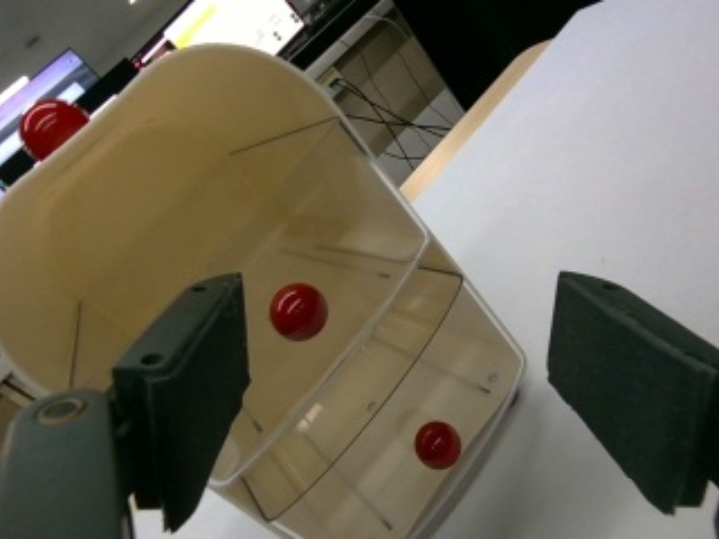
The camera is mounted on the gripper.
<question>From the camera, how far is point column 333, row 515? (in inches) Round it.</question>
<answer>roughly 7 in</answer>
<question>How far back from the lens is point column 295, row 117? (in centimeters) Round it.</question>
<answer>roughly 19 cm</answer>
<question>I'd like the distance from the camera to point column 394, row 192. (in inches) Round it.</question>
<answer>roughly 7 in</answer>
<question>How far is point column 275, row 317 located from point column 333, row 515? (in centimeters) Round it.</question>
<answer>roughly 9 cm</answer>
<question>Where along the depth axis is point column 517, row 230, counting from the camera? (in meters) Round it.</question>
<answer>roughly 0.35 m</answer>
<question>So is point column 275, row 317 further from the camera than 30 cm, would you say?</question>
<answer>no</answer>
